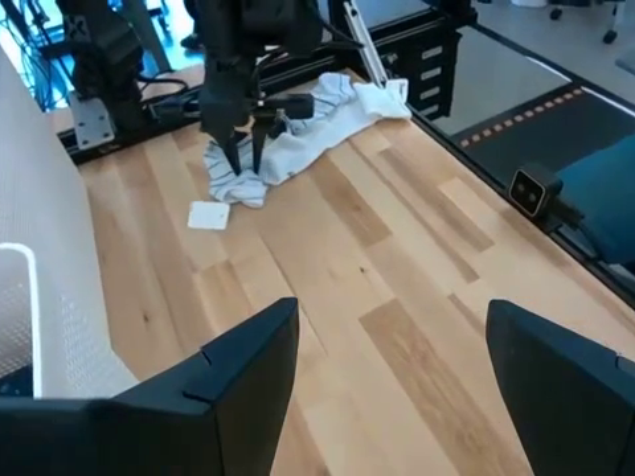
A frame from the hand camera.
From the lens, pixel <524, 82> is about 200.9 centimeters away.
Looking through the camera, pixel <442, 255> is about 46.2 centimeters away.
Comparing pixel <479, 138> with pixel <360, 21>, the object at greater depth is pixel <479, 138>.
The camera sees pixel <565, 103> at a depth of 185.1 centimeters.
